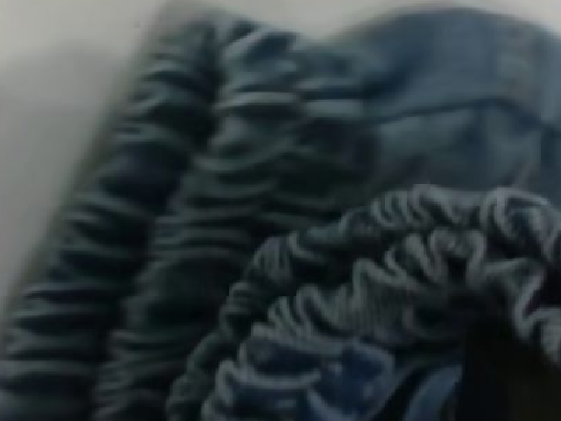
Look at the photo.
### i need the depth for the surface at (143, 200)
around 160 millimeters

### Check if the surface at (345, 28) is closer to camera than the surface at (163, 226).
no

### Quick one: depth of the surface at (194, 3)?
around 159 millimeters

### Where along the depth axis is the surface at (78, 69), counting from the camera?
around 146 millimeters

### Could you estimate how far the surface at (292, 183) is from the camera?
around 167 millimeters

